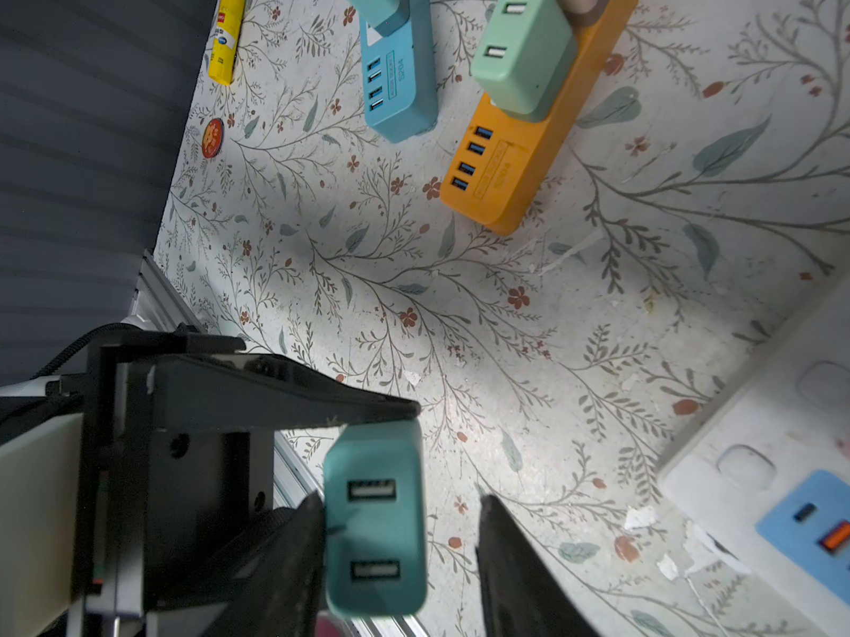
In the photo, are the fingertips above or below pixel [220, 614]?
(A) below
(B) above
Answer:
B
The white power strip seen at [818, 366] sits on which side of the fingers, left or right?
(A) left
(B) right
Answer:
B
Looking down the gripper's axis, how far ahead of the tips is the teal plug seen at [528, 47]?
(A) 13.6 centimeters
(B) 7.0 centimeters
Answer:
A
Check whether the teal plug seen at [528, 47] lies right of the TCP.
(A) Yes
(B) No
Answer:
A
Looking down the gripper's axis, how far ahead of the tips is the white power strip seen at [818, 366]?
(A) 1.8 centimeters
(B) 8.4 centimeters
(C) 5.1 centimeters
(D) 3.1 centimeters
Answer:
C
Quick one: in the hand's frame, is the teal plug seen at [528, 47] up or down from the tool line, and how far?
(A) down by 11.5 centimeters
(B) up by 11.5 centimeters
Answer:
B
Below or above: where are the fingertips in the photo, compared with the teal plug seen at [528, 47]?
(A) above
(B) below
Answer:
B
